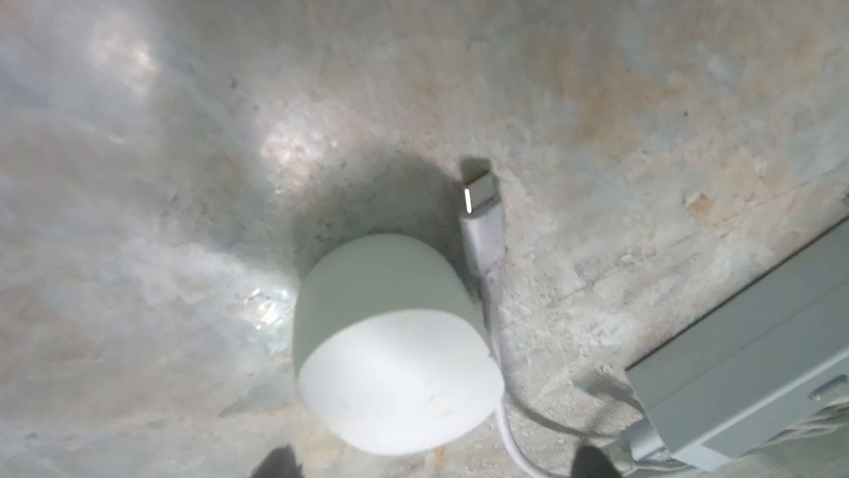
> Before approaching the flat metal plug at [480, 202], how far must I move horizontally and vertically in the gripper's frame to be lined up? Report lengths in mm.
right by 11 mm; up by 38 mm
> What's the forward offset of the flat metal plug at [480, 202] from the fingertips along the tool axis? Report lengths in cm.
3.5 cm
